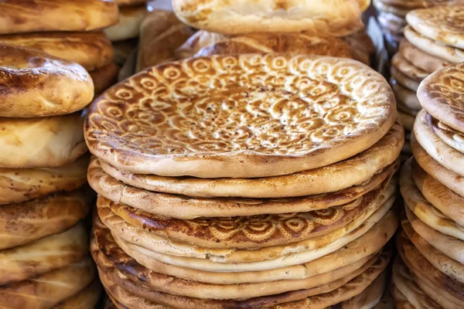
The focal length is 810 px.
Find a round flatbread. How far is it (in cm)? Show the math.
Pixel: (238, 121)
Endpoints: (85, 128), (394, 105)
Size in pixels = √((394 − 85)² + (128 − 105)²) = 310 px
True size ≈ 33.0 cm
Distance from the camera = focal length × true size / size in pixels = 810 × 33.0 / 310 = 86.2 cm
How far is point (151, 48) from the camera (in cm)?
114.3
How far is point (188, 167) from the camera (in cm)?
73.6
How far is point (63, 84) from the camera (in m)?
0.826
